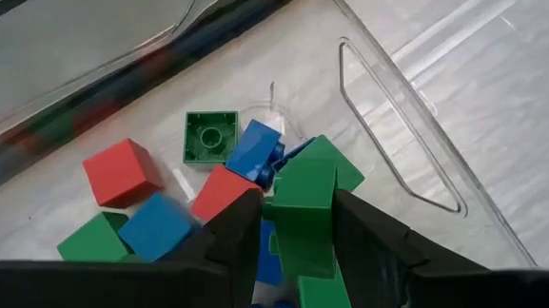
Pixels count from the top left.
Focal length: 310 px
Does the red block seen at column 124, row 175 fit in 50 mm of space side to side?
yes
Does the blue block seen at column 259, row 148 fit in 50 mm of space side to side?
yes
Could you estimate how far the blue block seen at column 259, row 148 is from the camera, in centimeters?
17.4 cm
